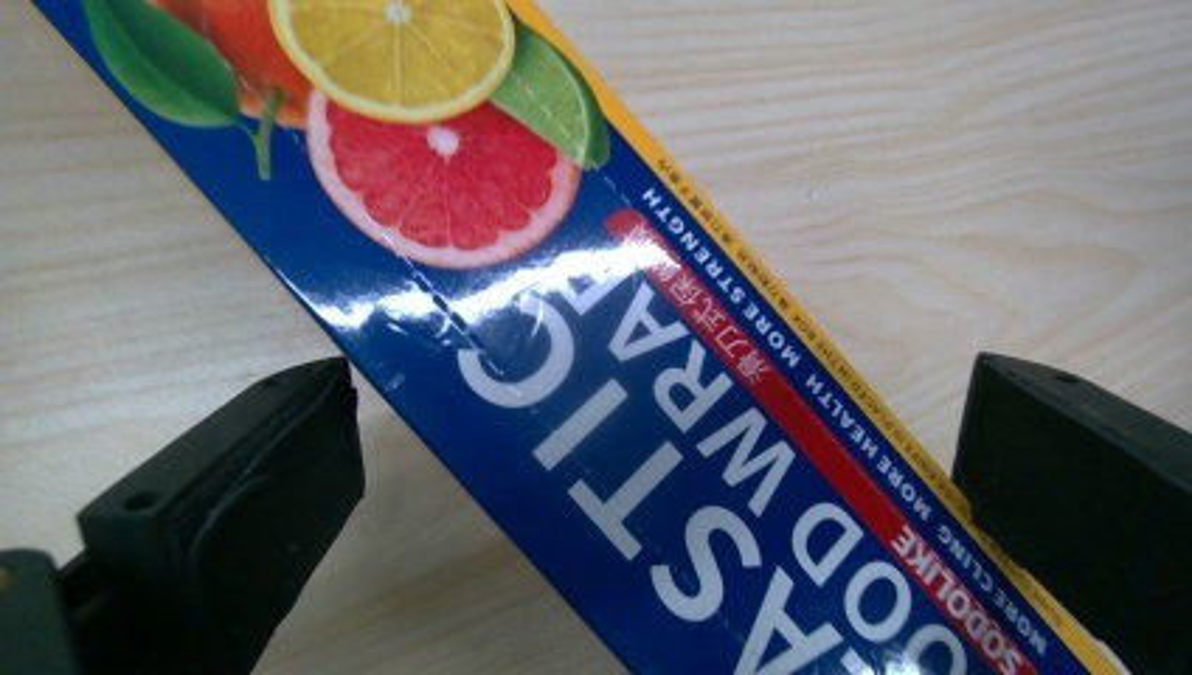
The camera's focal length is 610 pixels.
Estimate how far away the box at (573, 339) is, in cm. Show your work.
Actual size ≈ 4.8 cm
Opposite edges: (440, 458), (718, 211)
Apparent size = sqrt((718 - 440)^2 + (458 - 211)^2) = 372 px
Depth = focal length * actual size / apparent size = 610 * 4.8 / 372 = 7.9 cm
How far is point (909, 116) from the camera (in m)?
0.171
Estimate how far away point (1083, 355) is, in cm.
17.1
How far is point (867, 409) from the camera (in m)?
0.079
